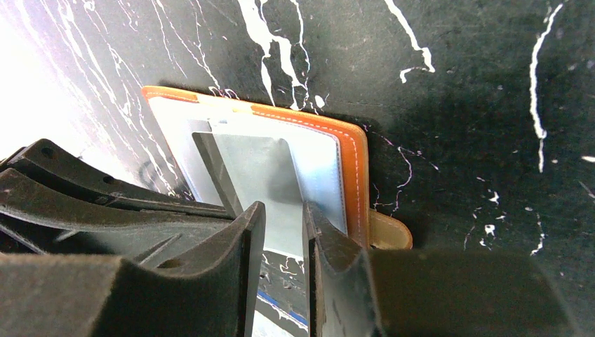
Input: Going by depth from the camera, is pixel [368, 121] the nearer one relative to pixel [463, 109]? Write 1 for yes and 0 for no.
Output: 0
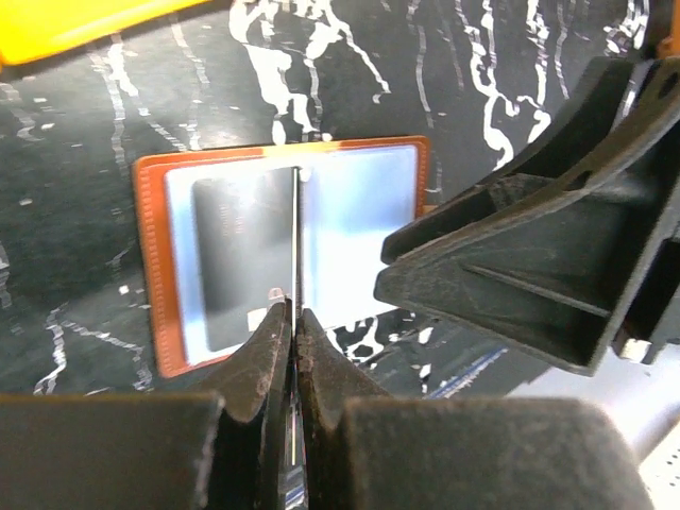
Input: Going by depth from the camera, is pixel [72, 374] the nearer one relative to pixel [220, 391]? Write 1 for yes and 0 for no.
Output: 0
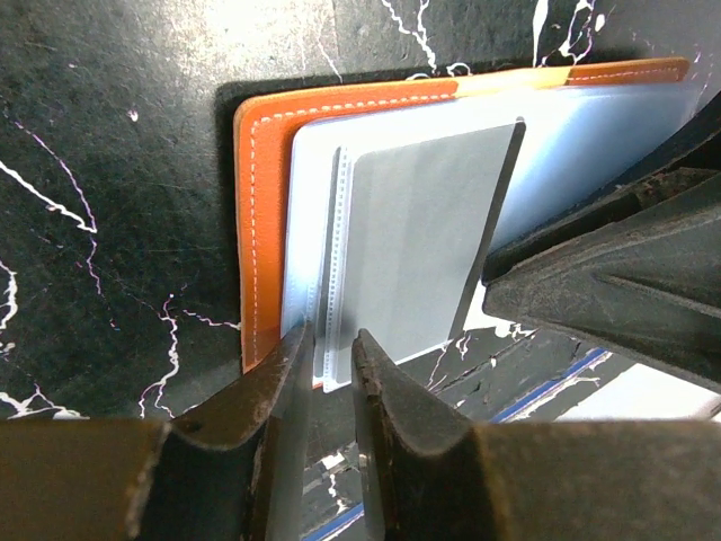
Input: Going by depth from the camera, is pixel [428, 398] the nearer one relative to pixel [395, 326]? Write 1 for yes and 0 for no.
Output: 1
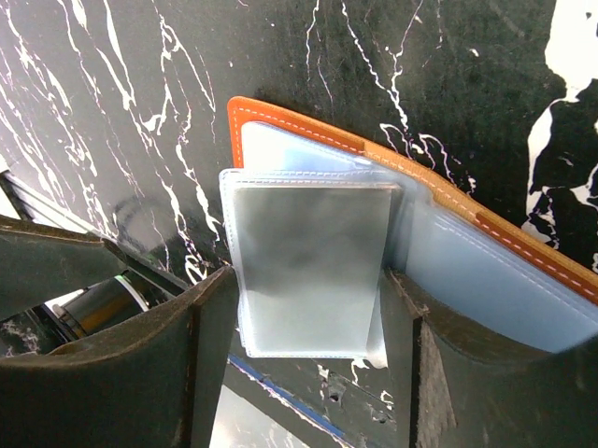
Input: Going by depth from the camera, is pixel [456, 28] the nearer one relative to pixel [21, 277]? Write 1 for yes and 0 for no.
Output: 1
